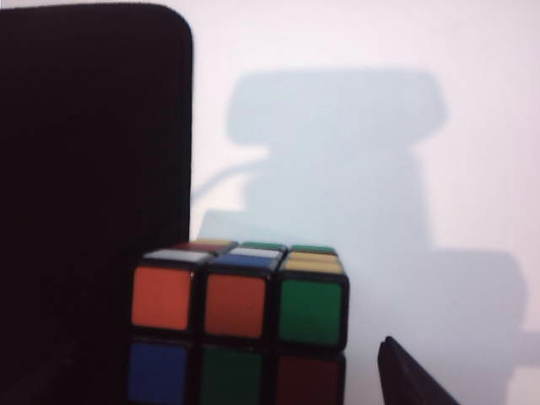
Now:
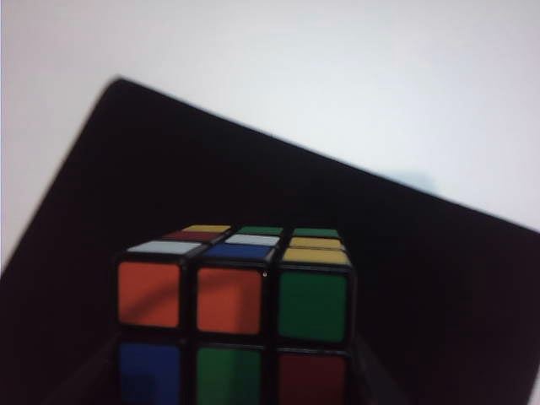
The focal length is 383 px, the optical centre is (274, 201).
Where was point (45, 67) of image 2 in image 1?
out of view
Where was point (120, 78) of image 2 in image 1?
out of view
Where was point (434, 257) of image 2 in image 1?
[23, 103]
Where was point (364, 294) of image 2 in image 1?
out of view
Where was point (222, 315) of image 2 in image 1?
moved
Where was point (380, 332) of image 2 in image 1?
out of view
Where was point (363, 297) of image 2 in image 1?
out of view
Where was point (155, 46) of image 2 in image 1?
out of view
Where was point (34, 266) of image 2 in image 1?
out of view
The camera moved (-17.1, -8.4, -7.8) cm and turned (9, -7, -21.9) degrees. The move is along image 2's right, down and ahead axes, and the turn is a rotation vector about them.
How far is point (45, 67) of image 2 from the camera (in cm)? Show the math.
Match in image 1: out of view, so can't triangulate
Depth ≈ 34.8 cm
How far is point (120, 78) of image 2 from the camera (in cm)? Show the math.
Match in image 1: out of view, so can't triangulate
Depth ≈ 32.9 cm
